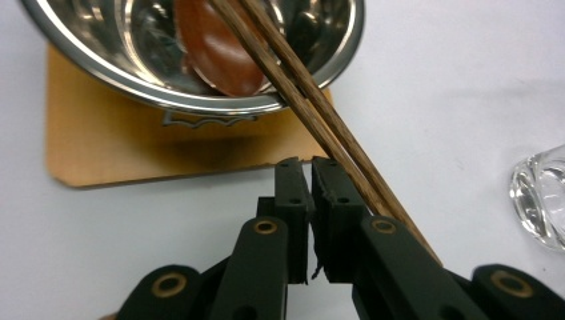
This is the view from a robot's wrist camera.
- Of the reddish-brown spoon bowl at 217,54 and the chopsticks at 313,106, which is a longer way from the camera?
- The reddish-brown spoon bowl is more distant.
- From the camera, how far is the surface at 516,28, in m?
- Looks like 0.251 m.
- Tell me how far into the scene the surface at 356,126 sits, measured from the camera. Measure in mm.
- It's about 174 mm away.
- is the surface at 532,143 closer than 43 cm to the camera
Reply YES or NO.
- YES
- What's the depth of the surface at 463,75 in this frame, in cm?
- Its depth is about 21.4 cm.
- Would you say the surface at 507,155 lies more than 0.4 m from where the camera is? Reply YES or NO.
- NO
